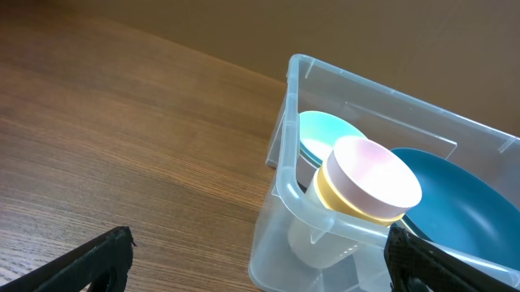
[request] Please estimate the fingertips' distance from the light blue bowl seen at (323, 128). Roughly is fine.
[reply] 303 mm.
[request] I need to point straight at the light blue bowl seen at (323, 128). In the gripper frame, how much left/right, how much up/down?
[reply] 89 mm right and 71 mm down.
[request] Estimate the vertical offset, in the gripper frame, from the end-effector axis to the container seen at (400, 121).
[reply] 64 mm down.
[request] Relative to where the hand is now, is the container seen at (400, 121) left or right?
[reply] Right.
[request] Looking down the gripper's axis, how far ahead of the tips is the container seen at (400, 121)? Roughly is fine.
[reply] 293 mm.
